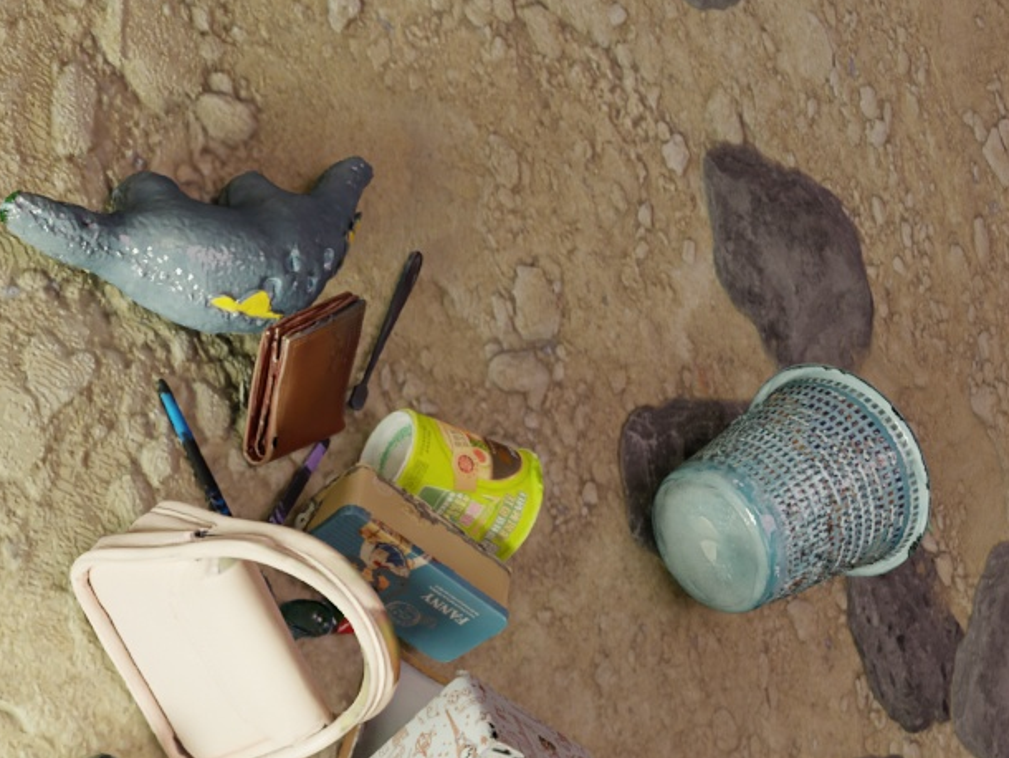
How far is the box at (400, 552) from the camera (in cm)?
117.7
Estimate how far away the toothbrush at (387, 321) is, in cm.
126.5
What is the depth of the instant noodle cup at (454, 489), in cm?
122.8
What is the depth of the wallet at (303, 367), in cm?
114.8
